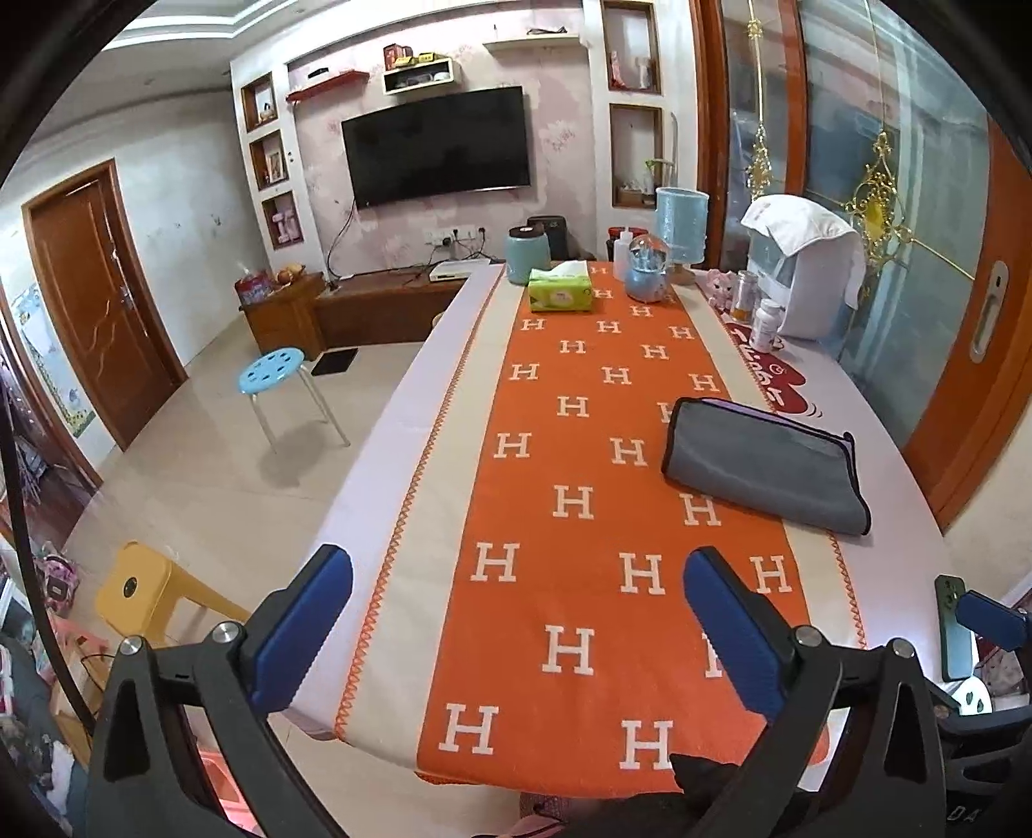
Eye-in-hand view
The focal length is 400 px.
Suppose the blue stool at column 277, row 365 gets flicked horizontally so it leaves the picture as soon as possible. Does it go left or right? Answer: left
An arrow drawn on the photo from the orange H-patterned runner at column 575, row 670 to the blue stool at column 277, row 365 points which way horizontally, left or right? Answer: left
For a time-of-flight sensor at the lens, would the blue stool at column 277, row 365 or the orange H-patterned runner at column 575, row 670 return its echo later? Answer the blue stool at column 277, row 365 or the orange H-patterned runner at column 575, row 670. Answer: the blue stool
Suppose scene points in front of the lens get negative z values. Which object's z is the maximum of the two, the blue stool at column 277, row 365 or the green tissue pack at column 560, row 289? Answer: the green tissue pack
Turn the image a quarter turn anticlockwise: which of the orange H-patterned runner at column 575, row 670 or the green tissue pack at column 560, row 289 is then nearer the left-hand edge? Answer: the green tissue pack
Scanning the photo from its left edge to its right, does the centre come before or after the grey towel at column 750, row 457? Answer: before
